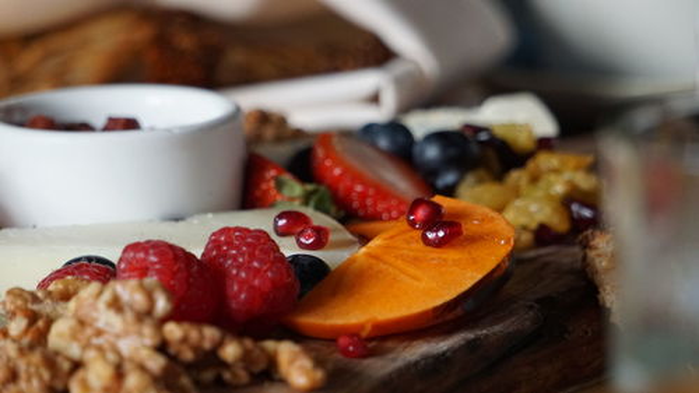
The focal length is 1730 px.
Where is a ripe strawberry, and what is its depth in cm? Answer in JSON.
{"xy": [365, 178], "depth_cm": 45.6}
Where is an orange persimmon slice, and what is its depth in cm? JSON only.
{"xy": [406, 277], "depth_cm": 38.8}
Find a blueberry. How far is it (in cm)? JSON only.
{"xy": [445, 153], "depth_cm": 47.1}
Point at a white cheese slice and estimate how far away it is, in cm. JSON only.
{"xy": [485, 115], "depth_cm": 54.1}
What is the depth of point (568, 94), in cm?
63.6
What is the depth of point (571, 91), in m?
0.635
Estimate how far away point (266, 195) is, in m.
0.457
